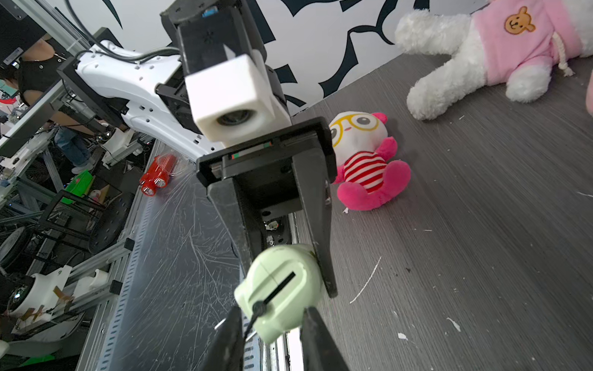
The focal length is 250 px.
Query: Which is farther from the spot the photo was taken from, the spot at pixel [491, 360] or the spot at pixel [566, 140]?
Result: the spot at pixel [566, 140]
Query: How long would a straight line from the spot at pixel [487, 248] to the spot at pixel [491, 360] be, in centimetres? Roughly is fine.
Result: 12 centimeters
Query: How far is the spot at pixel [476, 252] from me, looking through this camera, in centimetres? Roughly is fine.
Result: 35 centimeters
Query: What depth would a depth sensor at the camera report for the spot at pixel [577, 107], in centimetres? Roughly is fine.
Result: 38 centimeters
